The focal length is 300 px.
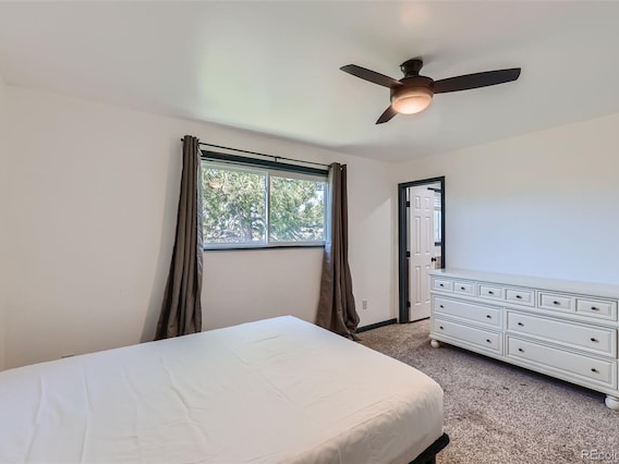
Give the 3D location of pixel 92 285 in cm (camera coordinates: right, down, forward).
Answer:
(-169, 42, 226)

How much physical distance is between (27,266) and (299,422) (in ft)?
7.24

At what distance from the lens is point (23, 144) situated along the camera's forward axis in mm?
2039

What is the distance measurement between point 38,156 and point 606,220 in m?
4.58

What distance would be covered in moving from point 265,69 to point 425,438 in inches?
85.4

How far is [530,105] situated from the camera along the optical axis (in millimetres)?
2366

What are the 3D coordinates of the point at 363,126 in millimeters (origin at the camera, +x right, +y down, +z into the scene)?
(510, -1000, 2825)

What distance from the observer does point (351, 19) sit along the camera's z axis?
1.40m

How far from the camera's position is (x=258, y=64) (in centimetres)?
176

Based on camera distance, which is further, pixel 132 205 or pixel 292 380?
pixel 132 205

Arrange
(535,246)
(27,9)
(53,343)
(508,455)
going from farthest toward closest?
(535,246) > (53,343) > (508,455) > (27,9)

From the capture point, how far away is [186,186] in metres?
2.53

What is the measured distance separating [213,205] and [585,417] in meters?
3.36

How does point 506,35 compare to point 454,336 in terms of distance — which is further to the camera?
point 454,336

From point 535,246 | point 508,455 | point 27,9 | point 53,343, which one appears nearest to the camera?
point 27,9

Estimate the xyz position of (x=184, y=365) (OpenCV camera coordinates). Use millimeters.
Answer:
(-711, 759, 1662)

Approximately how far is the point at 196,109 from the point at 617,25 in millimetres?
2589

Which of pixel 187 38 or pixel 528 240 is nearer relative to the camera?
pixel 187 38

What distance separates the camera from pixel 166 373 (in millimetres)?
1570

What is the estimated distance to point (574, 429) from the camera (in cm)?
198

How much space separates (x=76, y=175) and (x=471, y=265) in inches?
158

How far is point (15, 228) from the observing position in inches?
79.4

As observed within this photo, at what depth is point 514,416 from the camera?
212 centimetres
